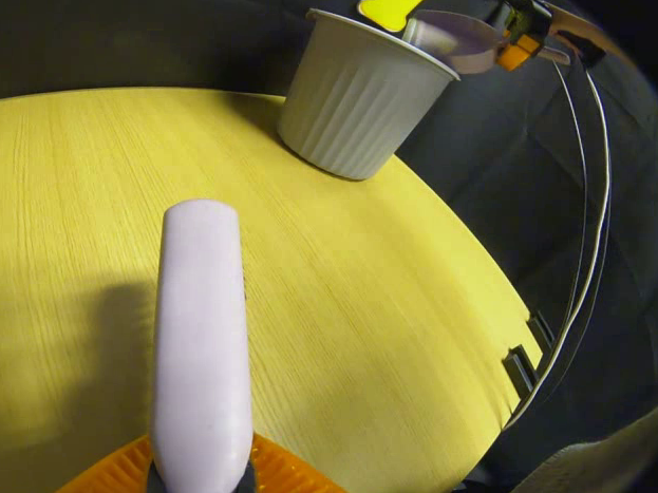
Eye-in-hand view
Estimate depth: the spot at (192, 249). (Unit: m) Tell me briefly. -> Roughly 0.136 m from the viewpoint.
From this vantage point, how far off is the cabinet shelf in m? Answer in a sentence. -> I don't see any cabinet shelf in this image.
